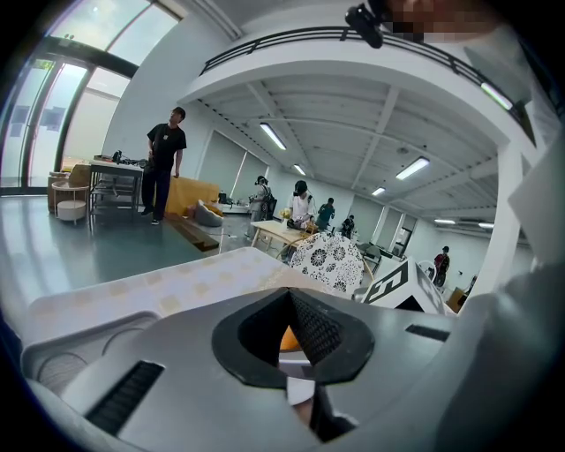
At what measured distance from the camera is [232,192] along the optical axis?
4.65 metres

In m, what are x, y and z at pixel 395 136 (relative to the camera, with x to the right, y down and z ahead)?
(1.844, -1.468, 1.590)

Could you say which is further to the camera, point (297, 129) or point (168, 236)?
point (297, 129)

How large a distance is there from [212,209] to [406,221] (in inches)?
280.68

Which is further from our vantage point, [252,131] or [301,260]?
[252,131]

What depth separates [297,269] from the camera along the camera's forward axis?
2.271 feet

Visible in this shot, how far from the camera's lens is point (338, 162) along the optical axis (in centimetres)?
366.7

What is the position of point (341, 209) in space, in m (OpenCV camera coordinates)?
(2.152, -0.558, 4.791)

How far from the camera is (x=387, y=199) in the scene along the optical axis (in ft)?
14.22

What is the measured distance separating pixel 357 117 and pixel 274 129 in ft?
6.33

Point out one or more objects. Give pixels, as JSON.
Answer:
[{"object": "bun", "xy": [289, 340]}]

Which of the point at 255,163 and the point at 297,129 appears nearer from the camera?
the point at 297,129

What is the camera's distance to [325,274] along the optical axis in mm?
689

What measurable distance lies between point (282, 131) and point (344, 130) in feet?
4.84

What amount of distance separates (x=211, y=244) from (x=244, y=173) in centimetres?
355.5

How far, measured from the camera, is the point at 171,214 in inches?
97.09

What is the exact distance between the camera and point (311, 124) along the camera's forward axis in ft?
7.59

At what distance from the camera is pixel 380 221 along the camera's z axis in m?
4.54
